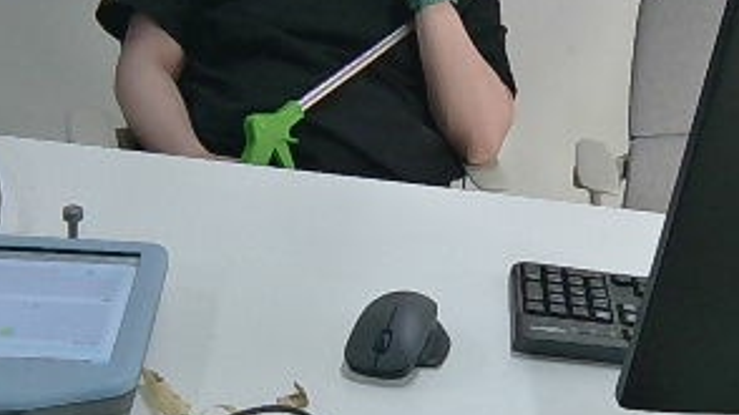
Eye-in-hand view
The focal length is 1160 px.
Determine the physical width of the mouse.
7.4 centimetres

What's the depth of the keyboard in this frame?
96.6 centimetres

